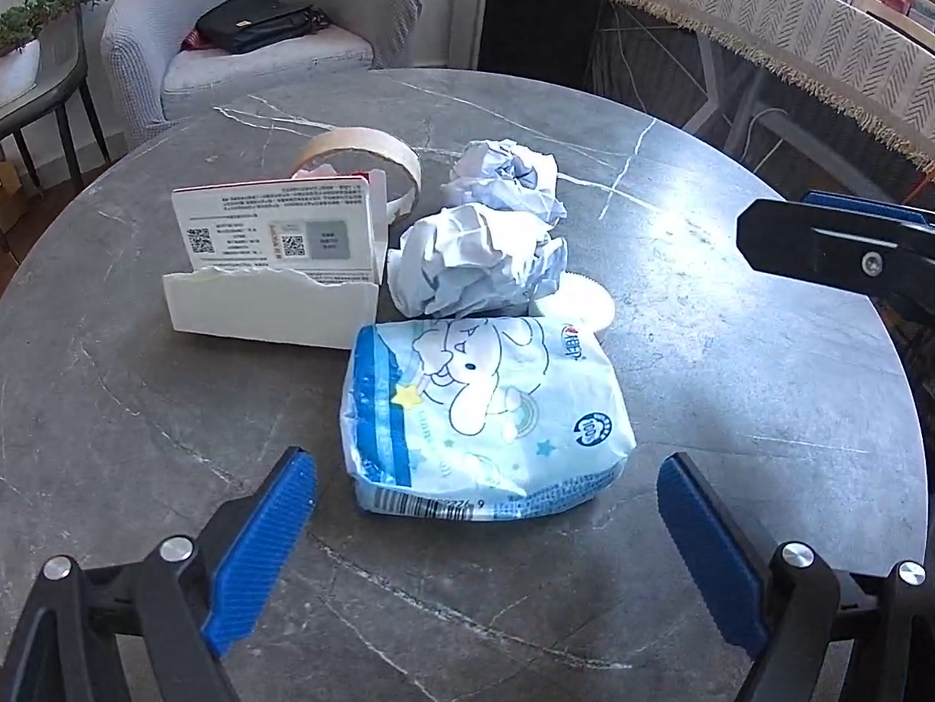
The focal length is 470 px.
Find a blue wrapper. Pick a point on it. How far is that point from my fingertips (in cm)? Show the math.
Where the fingertips would meet: at (482, 448), depth ≈ 13.1 cm
Blue wrapper: at (487, 417), depth ≈ 12.7 cm
Forward = object depth - fingertip depth = 12.7 - 13.1 = -0.4 cm
Right of the fingertips ≈ 0.1 cm
Down from the fingertips ≈ -1.0 cm
Distance = sqrt(forward^2 + right^2 + down^2) = sqrt((-0.4)^2 + 0.1^2 + (-1.0)^2) = 1.1 cm
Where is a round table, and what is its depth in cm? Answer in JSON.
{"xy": [106, 417], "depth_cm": 12.0}
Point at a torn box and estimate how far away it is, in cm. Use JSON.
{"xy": [275, 278], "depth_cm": 12.9}
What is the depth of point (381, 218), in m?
0.177
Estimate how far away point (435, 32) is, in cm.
145.3
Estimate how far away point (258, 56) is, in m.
0.813
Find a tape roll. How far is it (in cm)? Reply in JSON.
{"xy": [366, 157], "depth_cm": 16.7}
